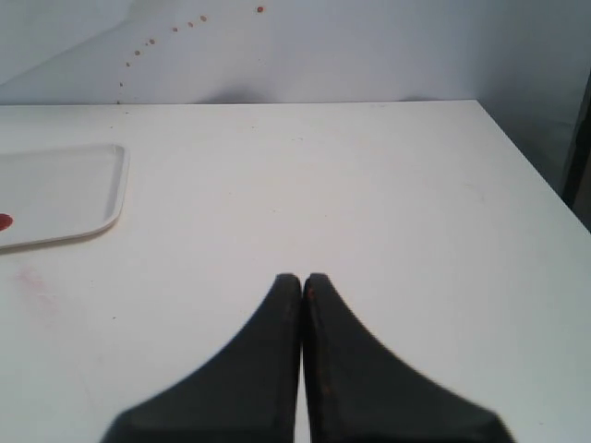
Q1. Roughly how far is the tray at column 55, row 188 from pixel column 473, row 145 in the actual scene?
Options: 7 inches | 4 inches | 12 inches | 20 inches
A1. 20 inches

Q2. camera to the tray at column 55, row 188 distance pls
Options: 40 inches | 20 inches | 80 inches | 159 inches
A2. 20 inches

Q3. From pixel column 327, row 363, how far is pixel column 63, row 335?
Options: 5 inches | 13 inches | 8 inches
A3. 13 inches

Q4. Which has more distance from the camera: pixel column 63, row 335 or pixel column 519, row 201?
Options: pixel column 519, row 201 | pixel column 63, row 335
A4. pixel column 519, row 201

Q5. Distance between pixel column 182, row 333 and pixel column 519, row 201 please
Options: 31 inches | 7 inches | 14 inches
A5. 14 inches

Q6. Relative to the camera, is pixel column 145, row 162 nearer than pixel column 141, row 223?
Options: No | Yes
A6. No

